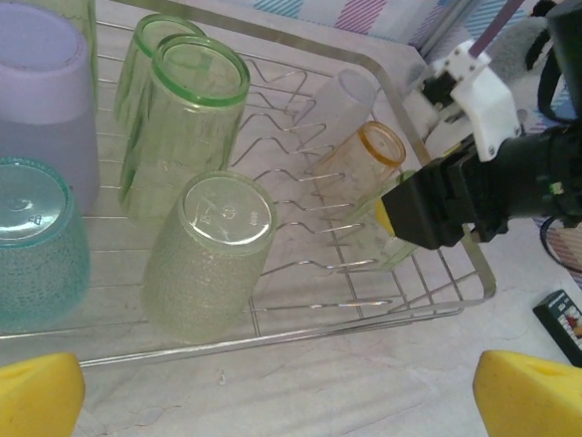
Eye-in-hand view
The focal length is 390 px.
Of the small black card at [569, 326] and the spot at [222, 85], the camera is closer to the spot at [222, 85].
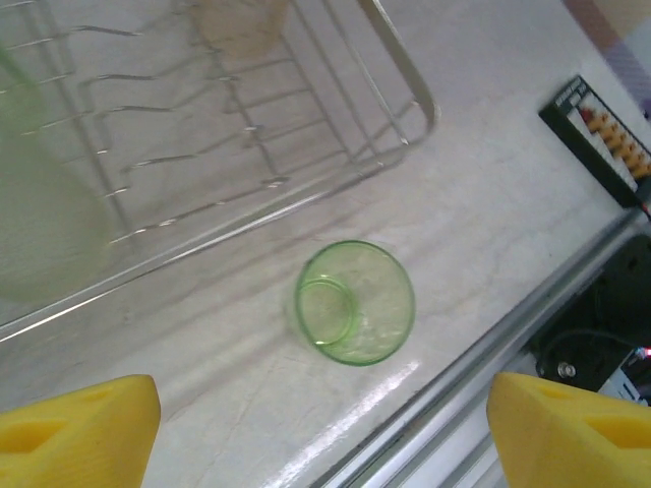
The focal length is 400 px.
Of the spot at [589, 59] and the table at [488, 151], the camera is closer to the table at [488, 151].
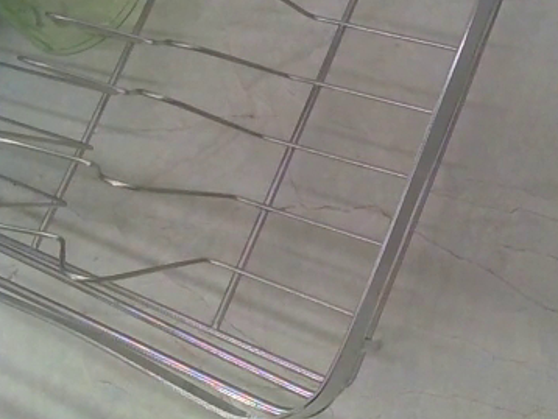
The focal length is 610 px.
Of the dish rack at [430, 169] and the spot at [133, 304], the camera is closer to the dish rack at [430, 169].
